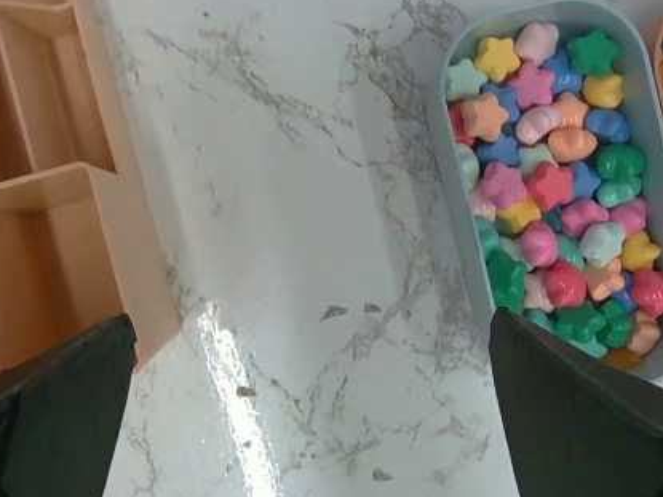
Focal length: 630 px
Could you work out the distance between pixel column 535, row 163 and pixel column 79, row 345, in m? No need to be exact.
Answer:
0.26 meters
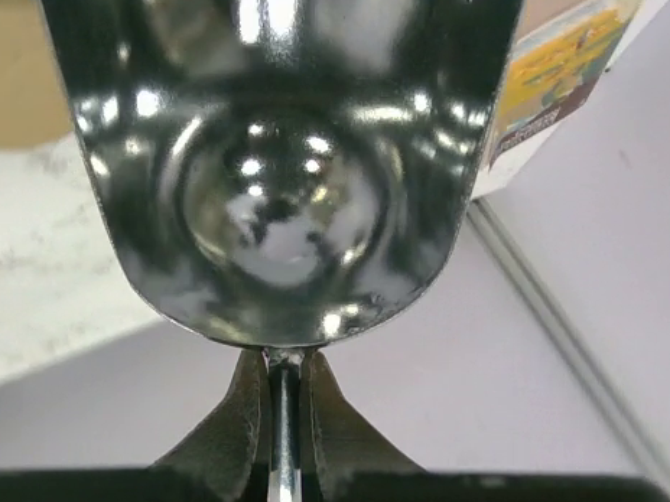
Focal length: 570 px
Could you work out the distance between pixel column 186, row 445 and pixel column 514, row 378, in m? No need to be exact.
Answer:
0.69 meters
